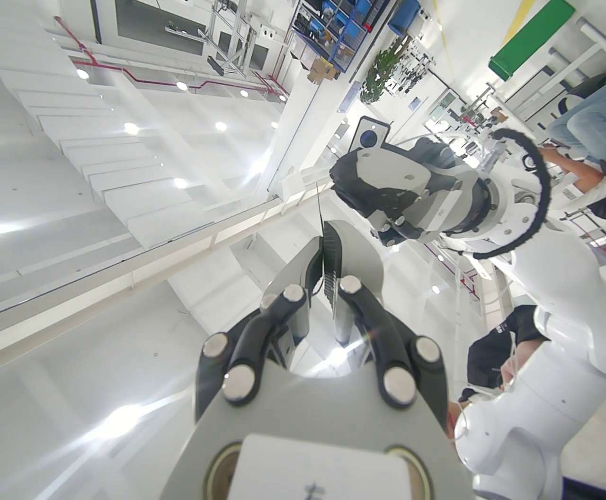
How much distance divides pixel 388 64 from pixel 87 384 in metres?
7.900

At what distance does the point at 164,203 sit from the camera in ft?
12.611

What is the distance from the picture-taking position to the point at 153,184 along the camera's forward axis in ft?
12.459

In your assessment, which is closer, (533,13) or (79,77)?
(533,13)

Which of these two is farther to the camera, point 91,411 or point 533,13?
point 91,411

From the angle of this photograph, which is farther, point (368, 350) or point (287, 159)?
point (287, 159)

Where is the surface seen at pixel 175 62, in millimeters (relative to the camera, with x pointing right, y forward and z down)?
(-3068, 4436, -3600)

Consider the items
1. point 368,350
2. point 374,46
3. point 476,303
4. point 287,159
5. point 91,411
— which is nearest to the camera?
point 368,350

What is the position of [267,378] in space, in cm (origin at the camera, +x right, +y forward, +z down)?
(-1.6, 6.1, 4.2)

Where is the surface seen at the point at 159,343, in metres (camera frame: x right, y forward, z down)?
(-2.836, 3.703, 1.918)

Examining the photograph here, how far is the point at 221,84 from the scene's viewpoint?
5455 millimetres

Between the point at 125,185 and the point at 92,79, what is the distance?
1982mm

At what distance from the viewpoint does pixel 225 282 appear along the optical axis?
4812 mm

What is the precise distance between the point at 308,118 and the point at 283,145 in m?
0.907

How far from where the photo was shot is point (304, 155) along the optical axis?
548.5cm

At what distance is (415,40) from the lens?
183.76 inches

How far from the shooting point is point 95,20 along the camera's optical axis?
10.832 ft

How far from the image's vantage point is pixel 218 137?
490.5 centimetres

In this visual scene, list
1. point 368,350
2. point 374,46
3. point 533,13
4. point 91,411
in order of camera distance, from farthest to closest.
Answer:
point 374,46, point 91,411, point 533,13, point 368,350

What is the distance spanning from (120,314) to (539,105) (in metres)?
6.341

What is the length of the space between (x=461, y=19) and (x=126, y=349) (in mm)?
7233

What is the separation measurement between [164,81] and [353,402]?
6399 mm

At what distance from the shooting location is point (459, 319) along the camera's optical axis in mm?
6327
